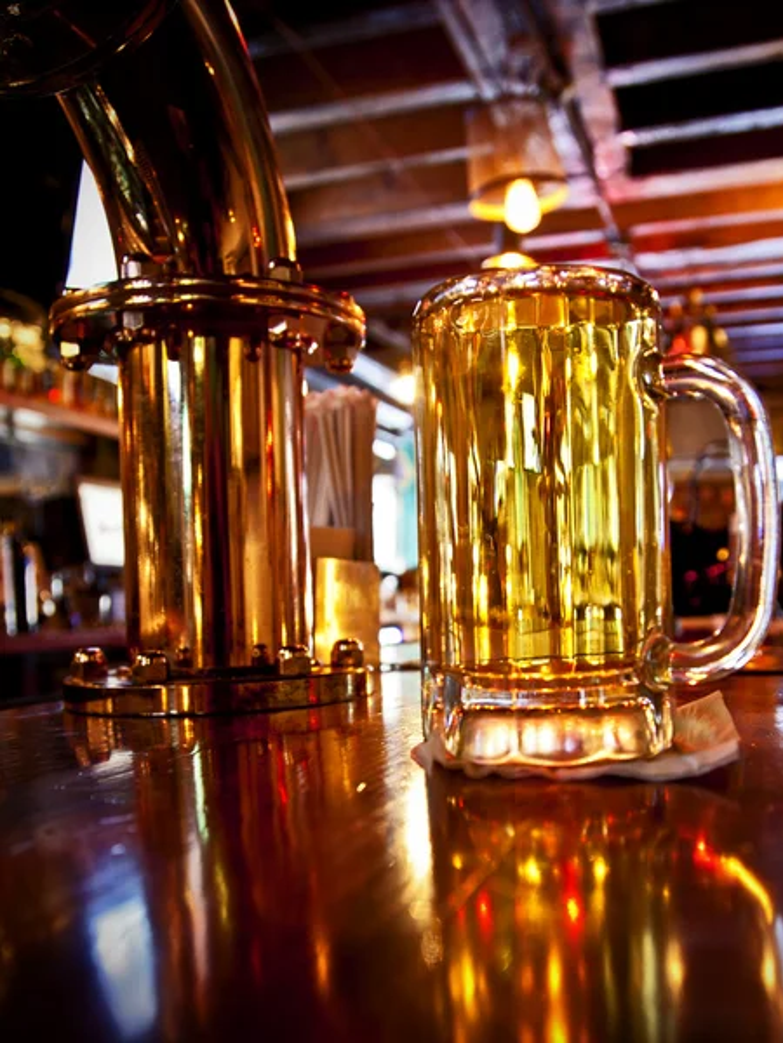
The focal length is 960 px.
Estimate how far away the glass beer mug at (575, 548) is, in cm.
52.2
